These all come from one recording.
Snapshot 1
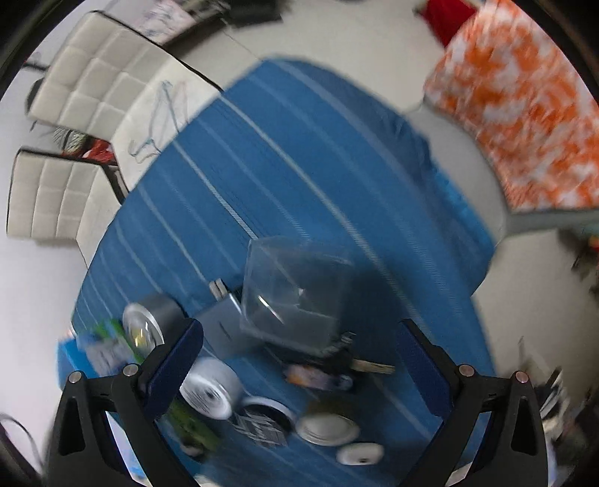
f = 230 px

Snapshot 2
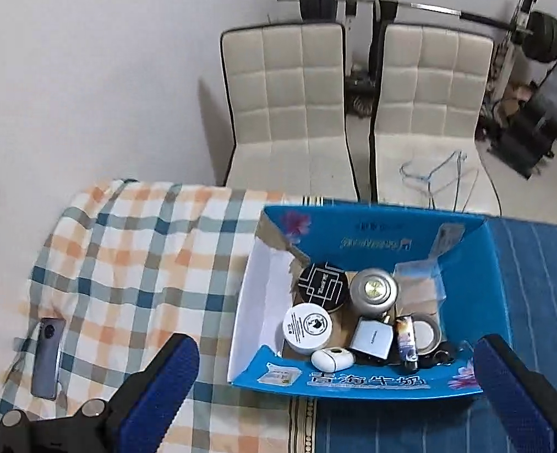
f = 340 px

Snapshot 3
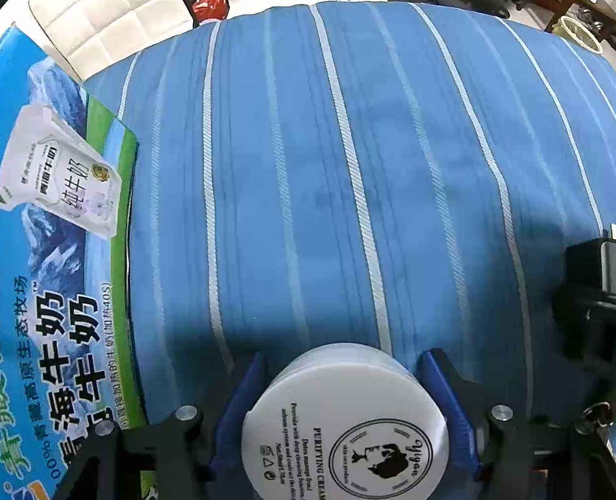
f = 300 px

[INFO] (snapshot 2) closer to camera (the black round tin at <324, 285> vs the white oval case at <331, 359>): The white oval case
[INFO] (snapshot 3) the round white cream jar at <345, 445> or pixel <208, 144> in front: The round white cream jar at <345, 445>
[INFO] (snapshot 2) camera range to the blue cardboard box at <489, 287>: 37.2 cm
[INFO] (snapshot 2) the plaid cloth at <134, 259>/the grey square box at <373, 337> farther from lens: The plaid cloth
